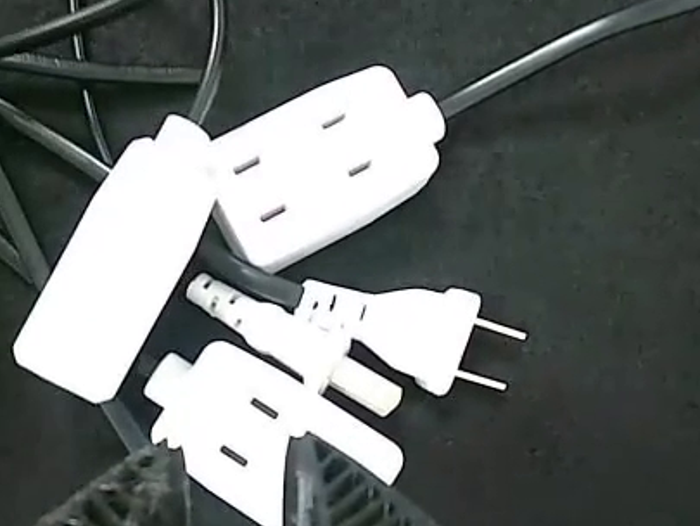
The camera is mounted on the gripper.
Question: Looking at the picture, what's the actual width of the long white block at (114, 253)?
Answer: about 21 millimetres

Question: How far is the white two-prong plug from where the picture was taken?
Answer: about 171 millimetres

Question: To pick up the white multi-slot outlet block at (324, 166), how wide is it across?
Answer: about 31 millimetres

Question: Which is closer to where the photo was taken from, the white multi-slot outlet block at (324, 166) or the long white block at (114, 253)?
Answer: the long white block

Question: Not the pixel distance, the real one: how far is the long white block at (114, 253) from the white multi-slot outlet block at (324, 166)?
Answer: about 52 millimetres

